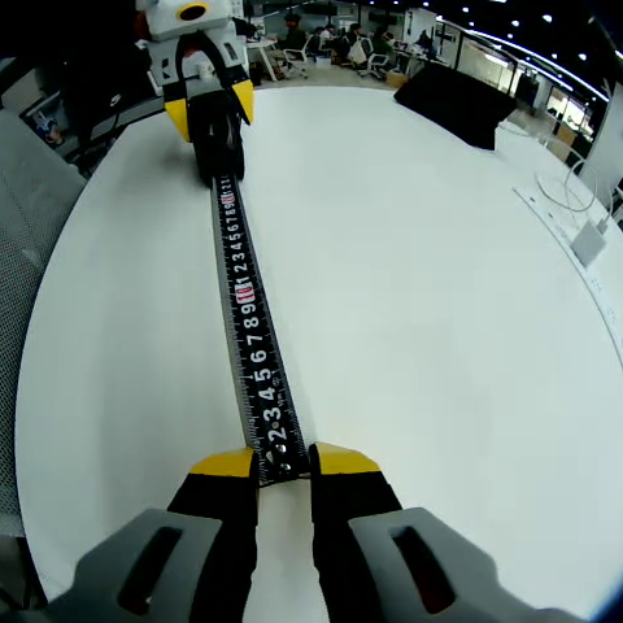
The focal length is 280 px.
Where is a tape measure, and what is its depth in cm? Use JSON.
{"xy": [264, 396], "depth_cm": 13.0}
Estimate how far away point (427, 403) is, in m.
0.128
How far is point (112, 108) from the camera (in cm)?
69.8
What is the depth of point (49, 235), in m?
0.243
